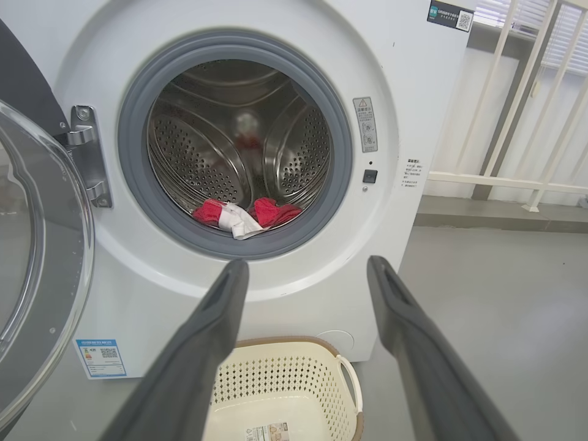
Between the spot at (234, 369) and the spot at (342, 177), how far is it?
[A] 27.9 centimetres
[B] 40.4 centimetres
[B]
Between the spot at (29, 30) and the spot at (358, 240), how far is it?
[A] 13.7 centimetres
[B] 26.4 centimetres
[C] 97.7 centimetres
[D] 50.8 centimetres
[D]
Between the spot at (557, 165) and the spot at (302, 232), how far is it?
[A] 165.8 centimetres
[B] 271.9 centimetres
[A]
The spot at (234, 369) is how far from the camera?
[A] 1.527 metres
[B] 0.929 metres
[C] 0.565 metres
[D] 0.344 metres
[C]
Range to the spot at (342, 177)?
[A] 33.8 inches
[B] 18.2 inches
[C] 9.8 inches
[B]
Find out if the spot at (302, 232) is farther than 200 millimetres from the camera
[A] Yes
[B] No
[A]
